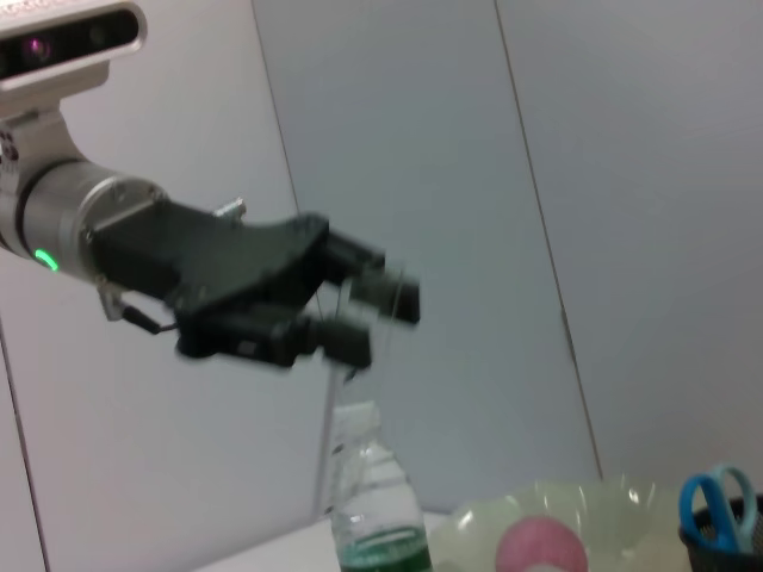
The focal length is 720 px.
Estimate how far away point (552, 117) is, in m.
0.643
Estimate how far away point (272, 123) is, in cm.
99.2
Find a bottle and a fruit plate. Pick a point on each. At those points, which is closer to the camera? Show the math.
Bottle: pixel (377, 518), depth ≈ 46.5 cm
Fruit plate: pixel (624, 518), depth ≈ 61.2 cm
Compare the depths: 46.5 < 61.2
Closer to the camera: bottle
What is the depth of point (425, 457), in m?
0.860
